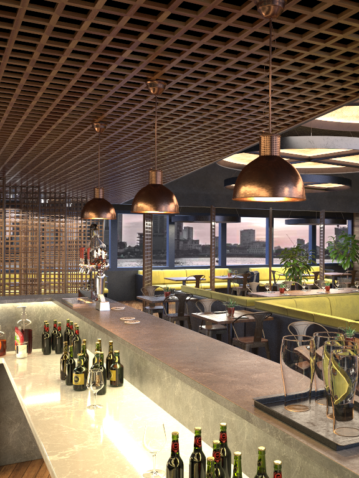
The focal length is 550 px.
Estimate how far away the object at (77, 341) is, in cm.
437.6
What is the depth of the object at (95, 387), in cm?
311.1
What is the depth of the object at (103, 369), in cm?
337.0
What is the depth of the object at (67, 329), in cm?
472.7
